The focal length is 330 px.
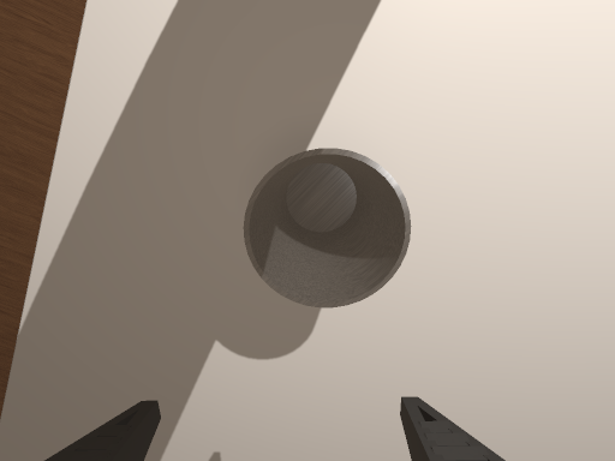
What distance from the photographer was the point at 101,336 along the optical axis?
12.30 inches

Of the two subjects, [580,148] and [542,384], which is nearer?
[580,148]

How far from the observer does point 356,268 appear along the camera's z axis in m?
0.213

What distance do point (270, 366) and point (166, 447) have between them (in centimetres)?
15.5

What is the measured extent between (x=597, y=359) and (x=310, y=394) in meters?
0.277

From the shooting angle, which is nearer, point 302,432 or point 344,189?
point 344,189

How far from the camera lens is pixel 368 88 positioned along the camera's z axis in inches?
9.72

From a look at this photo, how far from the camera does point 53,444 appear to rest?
1.156 ft

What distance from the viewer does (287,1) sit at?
0.231 m

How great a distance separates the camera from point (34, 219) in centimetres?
123.6

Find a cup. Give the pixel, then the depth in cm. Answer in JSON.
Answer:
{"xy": [327, 227], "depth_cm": 27.5}

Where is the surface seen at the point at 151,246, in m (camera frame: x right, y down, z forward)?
(-0.134, 0.014, 0.285)

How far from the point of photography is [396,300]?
11.75 inches

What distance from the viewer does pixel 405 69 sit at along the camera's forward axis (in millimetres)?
243

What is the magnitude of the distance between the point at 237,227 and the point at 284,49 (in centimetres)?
14.1

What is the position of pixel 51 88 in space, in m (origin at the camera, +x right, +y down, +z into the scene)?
(-0.855, -0.475, 1.102)

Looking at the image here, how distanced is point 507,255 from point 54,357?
16.95 inches

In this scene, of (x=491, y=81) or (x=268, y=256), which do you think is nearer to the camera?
(x=268, y=256)
